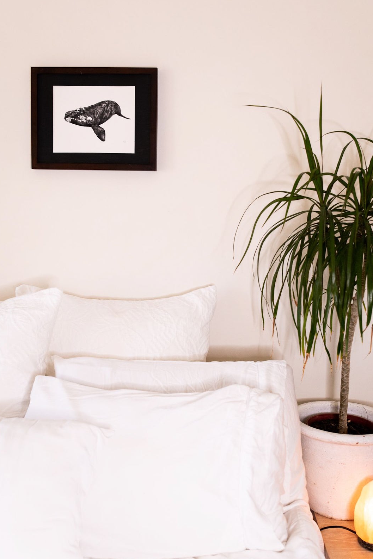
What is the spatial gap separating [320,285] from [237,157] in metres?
0.56

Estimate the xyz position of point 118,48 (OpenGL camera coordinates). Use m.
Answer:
(-0.23, 0.79, -1.63)

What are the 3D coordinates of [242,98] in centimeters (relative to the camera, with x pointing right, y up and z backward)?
(19, 61, -162)

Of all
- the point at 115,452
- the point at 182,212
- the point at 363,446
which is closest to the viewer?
the point at 115,452

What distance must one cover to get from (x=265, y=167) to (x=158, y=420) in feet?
2.99

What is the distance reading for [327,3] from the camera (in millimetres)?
1570

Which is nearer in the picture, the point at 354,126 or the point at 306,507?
the point at 306,507

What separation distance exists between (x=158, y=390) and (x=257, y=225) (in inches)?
26.1

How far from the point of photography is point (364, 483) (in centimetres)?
143

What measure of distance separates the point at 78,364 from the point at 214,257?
597 millimetres

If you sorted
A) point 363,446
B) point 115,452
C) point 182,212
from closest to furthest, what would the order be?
point 115,452 < point 363,446 < point 182,212

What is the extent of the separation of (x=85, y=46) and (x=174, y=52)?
0.30 m

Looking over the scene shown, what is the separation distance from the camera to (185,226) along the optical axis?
5.50ft

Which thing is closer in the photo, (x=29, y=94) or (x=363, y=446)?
(x=363, y=446)

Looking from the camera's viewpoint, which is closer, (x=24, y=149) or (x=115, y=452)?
(x=115, y=452)

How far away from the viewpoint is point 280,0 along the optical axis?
1.58 metres

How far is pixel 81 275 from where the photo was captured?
1.72 m

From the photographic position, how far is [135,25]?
1.62m

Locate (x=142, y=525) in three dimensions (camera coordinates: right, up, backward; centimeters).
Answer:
(-10, -56, -112)

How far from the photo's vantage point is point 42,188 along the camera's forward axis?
1.70m

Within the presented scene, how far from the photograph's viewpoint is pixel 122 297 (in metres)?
1.72

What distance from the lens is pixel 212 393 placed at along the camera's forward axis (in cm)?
123

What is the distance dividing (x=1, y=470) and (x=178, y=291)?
2.76ft
